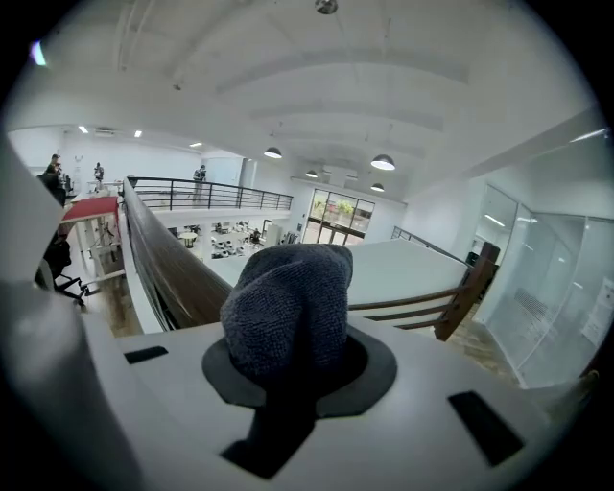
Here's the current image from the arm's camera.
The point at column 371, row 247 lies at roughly one hundred forty centimetres from the camera.
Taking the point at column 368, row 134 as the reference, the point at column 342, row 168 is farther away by two hundred twenty-seven centimetres.
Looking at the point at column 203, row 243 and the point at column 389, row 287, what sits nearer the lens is the point at column 389, row 287.
